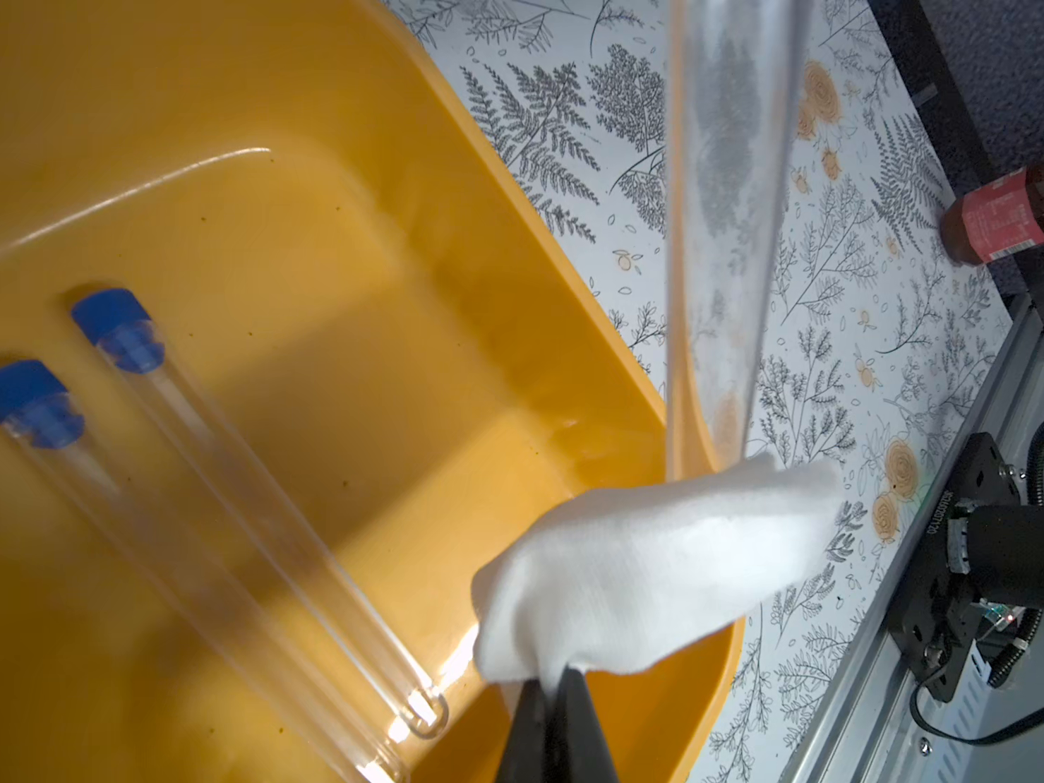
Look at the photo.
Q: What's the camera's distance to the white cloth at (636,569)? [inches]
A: 3.6in from the camera.
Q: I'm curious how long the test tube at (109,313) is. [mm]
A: Somewhere around 162mm.
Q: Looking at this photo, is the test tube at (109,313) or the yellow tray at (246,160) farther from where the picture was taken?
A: That would be the yellow tray.
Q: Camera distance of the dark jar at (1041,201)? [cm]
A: That's 35.3cm.
